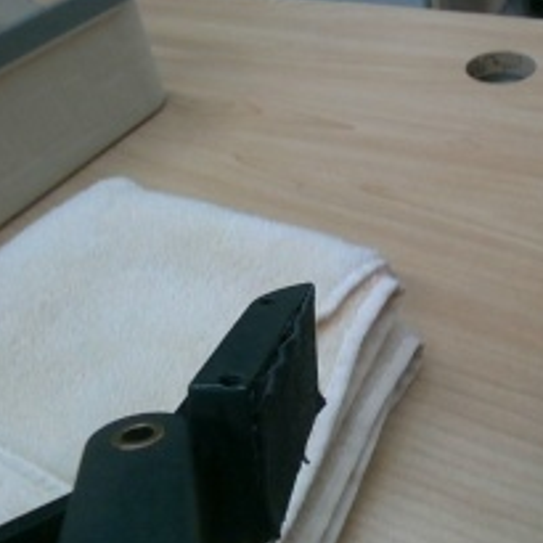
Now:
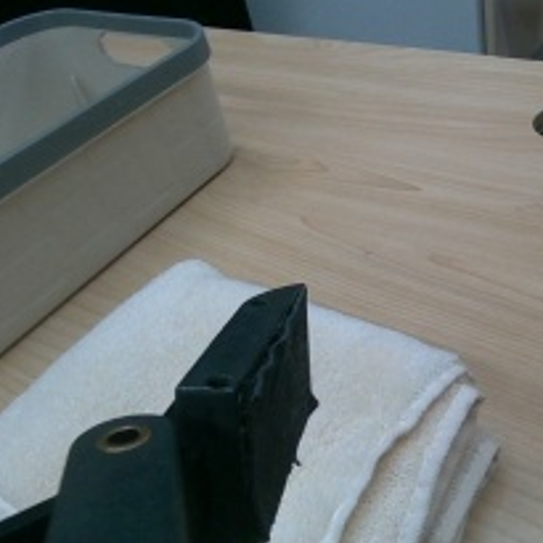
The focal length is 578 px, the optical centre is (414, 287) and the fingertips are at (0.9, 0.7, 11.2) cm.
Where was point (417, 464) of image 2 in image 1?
[336, 345]
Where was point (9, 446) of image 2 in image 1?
out of view
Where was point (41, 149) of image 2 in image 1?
out of view
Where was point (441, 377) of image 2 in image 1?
[361, 268]
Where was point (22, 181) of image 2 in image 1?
out of view
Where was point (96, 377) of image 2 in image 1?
[11, 280]
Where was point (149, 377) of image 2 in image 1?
[68, 279]
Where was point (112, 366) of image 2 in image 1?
[28, 270]
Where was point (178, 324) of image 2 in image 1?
[99, 230]
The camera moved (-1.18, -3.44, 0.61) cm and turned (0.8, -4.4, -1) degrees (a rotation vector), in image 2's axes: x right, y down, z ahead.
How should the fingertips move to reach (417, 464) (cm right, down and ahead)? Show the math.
Match in image 1: (336, 345)
Lens distortion: small
With the camera's turn undone = (336, 345) rotated by (-0.8, 4.4, 1) degrees = (380, 352)
Disparity in y = 352 - 464 = -112 px
Pixels from centre = 352 - 287 = 65 px
Depth = (focal length * move down - pixels from centre * move ahead) / disparity = (578 * (-3.44) - 65 * 0.61) / (-112) = (-1988.32 - 39.65) / (-112) = -2027.97 / (-112) = 18.1 cm
Right of the camera = (x - centre x) * depth / focal length = (417 - 414) * 18.1 / 578 = 0.1 cm
Down from the camera = (y - centre y) * depth / focal length = (464 - 287) * 18.1 / 578 = 5.5 cm
Offset = (right, down, depth) - fingertips = (0.1, 5.5, 18.1) - (0.9, 0.7, 11.2) = (-0.8, 4.8, 6.9) cm
Between the fingers? no
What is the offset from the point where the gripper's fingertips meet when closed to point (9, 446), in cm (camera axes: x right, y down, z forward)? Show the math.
Match in image 1: out of view, so can't triangulate
Depth: about 19.6 cm
Right of the camera: about -13.9 cm
Down from the camera: about 5.4 cm
Offset = (right, down, depth) - fingertips = (-13.9, 5.4, 19.6) - (0.9, 0.7, 11.2) = (-14.8, 4.7, 8.4) cm
Between the fingers? no
